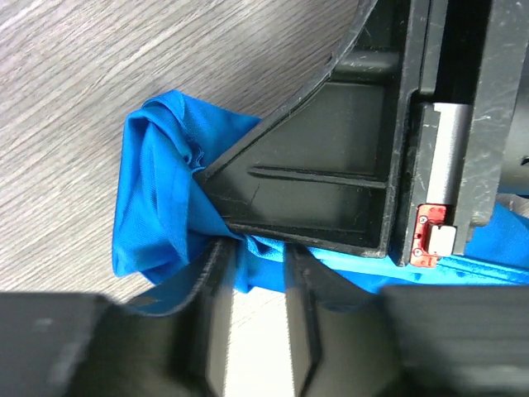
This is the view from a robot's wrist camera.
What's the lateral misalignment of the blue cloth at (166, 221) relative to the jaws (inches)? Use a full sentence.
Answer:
The sideways correction needed to align the end effector with the blue cloth at (166, 221) is 1.2 inches left.
